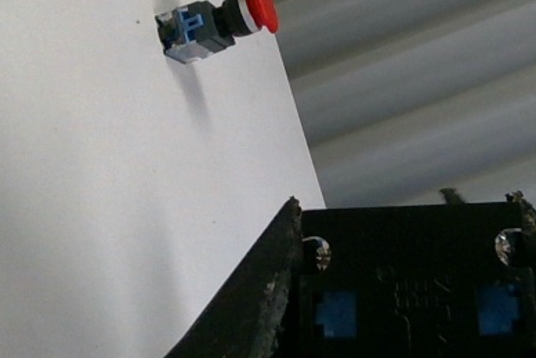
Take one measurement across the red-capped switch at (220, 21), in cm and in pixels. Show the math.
Actual size ~ 7.9 cm
Opposite edges: (162, 42), (273, 3)
Size in the image = sqrt((273 - 162)**2 + (42 - 3)**2) = 118 px
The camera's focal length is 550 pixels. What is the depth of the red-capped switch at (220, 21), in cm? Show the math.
Distance from the camera = focal length * actual size / size in the image = 550 * 7.9 / 118 = 36.8 cm
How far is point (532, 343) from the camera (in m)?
0.08
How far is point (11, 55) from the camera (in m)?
0.23
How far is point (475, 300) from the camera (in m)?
0.08
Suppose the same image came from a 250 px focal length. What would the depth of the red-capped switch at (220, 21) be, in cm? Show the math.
Distance from the camera = focal length * actual size / size in the image = 250 * 7.9 / 118 = 16.7 cm
